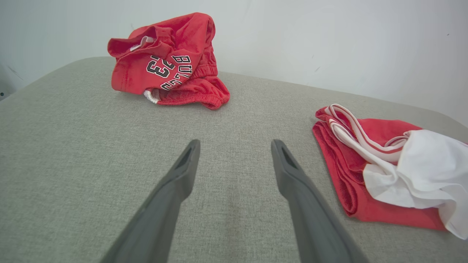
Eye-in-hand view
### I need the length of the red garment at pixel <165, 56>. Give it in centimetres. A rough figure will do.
15 cm

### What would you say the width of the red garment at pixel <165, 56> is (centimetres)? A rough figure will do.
10 cm

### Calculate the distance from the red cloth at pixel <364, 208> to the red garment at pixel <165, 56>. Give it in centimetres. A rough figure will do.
28 cm

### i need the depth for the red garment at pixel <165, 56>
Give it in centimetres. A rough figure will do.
23 cm

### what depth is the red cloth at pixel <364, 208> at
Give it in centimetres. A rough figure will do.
16 cm

